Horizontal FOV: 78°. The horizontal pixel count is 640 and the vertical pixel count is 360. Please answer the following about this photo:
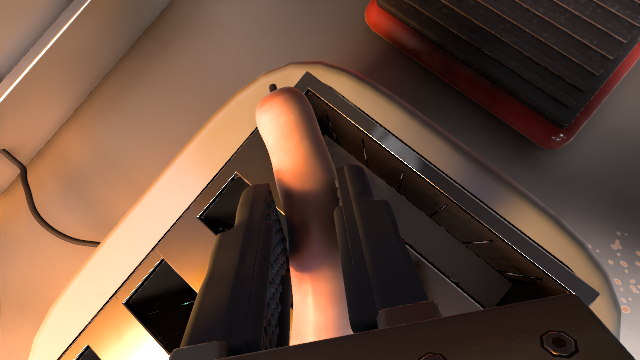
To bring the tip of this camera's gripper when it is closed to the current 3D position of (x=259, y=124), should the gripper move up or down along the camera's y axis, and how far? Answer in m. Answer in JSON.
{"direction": "up", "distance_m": 0.032}

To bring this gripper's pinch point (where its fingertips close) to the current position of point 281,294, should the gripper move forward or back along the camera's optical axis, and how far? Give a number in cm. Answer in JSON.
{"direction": "back", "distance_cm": 2.8}

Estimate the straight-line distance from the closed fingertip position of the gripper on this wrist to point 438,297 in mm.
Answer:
87

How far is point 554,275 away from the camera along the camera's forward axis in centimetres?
18.6

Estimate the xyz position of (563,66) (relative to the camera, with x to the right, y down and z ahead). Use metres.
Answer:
(0.206, -0.096, 0.335)

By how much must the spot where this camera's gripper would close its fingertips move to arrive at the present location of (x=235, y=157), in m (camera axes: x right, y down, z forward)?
(-0.043, -0.023, 0.068)

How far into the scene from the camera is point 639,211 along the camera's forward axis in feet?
1.17

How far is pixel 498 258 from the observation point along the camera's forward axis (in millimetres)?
243

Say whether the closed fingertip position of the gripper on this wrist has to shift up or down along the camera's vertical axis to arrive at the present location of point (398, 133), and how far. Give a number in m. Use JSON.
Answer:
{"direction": "up", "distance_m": 0.035}

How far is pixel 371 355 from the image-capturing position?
6.1cm

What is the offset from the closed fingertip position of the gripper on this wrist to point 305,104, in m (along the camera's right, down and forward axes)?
(-0.002, -0.040, 0.002)

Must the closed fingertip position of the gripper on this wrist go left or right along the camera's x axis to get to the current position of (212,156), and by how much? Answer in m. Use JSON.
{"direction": "left", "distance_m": 0.057}

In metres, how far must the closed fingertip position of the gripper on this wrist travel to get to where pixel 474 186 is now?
0.09

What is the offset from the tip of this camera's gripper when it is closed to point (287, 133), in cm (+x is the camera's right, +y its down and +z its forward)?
(-0.8, -2.8, -0.4)

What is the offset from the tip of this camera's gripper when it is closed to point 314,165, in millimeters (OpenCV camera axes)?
(2, -15, -8)

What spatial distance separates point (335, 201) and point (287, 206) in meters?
0.02

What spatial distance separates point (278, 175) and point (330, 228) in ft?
0.09

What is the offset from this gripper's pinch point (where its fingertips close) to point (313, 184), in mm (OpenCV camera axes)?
(2, -8, -10)

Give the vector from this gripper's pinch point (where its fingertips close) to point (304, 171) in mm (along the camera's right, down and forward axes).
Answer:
(-2, -13, -9)

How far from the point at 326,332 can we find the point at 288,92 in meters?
0.09
